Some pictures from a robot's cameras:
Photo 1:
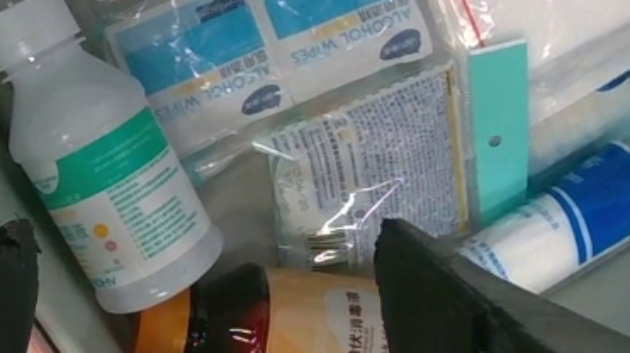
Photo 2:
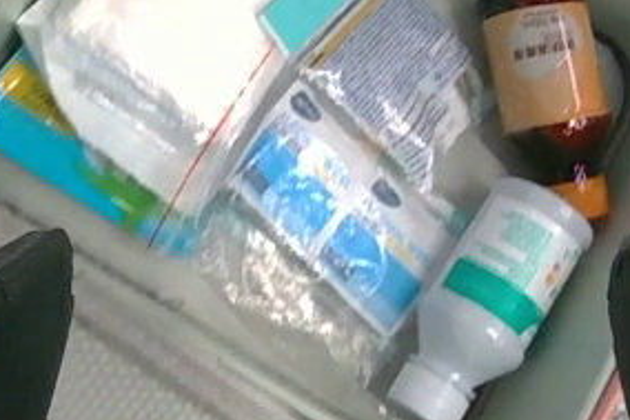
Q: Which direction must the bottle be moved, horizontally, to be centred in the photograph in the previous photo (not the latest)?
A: right
